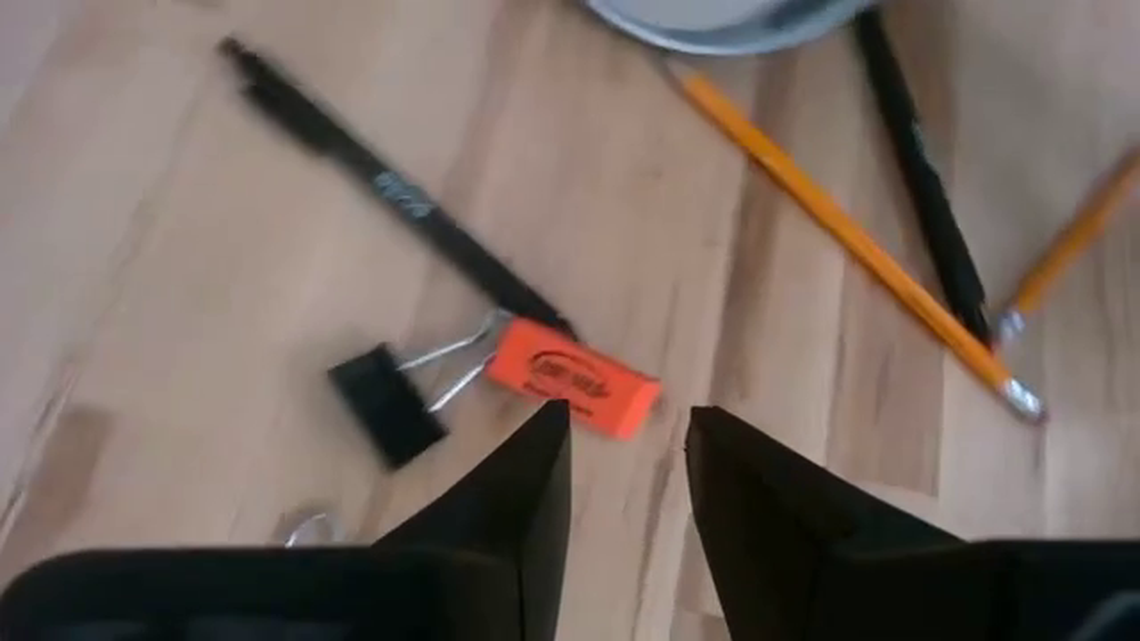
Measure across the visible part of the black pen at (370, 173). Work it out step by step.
Real span ~ 13.6 cm
Edge pixels: (220, 48), (559, 330)
Span in pixels = sqrt((559 - 220)**2 + (330 - 48)**2) = 441 px
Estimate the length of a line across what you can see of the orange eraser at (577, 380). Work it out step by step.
Real span ~ 5.0 cm
Edge pixels: (499, 343), (647, 414)
Span in pixels = sqrt((647 - 499)**2 + (414 - 343)**2) = 164 px
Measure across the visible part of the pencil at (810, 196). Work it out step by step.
Real span ~ 18.6 cm
Edge pixels: (670, 61), (1043, 421)
Span in pixels = sqrt((1043 - 670)**2 + (421 - 61)**2) = 518 px
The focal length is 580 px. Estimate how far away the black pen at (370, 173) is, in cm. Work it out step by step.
Distance = focal length * real span / span in pixels = 580 * 13.6 / 441 = 17.9 cm
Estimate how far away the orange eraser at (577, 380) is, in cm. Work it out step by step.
Distance = focal length * real span / span in pixels = 580 * 5.0 / 164 = 17.7 cm
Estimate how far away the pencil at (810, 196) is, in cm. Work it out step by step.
Distance = focal length * real span / span in pixels = 580 * 18.6 / 518 = 20.8 cm
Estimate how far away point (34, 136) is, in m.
0.161
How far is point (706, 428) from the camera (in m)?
0.091
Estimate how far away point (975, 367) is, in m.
0.204
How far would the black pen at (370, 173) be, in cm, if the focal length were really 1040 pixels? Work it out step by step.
Distance = focal length * real span / span in pixels = 1040 * 13.6 / 441 = 32.1 cm
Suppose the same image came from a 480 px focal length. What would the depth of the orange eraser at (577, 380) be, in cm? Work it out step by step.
Distance = focal length * real span / span in pixels = 480 * 5.0 / 164 = 14.6 cm
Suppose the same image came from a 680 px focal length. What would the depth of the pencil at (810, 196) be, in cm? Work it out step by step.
Distance = focal length * real span / span in pixels = 680 * 18.6 / 518 = 24.4 cm
